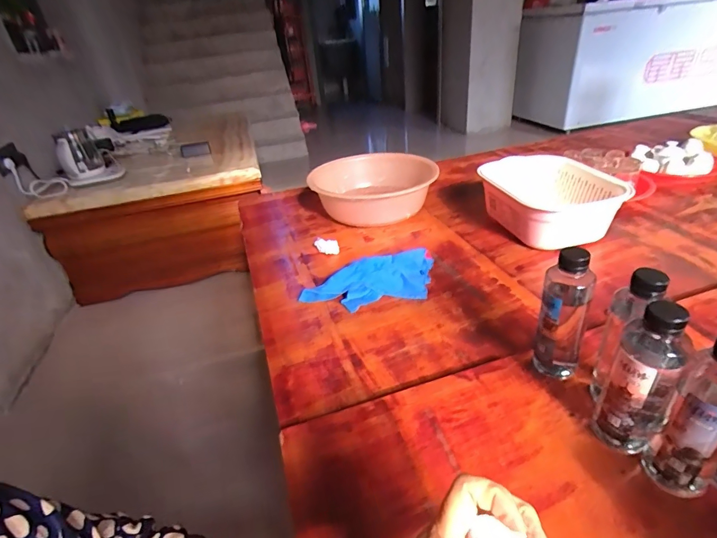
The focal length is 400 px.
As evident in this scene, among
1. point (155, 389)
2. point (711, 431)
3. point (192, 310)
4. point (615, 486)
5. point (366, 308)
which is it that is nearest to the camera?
point (711, 431)

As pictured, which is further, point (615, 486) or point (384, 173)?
point (384, 173)

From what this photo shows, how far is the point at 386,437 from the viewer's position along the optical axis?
0.480 m

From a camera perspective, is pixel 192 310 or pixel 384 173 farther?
pixel 192 310

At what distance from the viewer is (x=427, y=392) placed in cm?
53.0

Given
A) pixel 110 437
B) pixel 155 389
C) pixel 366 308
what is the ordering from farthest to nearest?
1. pixel 155 389
2. pixel 110 437
3. pixel 366 308

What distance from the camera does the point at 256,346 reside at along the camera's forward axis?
6.046 ft

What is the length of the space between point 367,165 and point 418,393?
2.496ft

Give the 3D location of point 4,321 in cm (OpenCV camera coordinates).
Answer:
(-128.3, 18.9, 145.7)

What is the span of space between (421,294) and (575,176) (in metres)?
0.500

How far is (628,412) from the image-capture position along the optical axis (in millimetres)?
407

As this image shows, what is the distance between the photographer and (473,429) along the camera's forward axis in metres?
0.476

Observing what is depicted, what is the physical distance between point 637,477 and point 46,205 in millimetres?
1888

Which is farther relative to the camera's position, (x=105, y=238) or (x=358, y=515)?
(x=105, y=238)

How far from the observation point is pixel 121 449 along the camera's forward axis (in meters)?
1.085

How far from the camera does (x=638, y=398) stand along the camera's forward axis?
392 millimetres

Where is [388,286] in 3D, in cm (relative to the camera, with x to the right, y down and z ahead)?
(5.8, 3.4, 76.3)

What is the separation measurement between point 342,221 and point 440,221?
24.7 cm

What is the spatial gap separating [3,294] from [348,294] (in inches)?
58.23

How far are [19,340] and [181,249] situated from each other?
65.7cm

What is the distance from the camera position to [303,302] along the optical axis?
76.0cm

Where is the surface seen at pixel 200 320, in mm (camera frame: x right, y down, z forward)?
(-708, 229, 1801)

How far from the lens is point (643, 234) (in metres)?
0.863
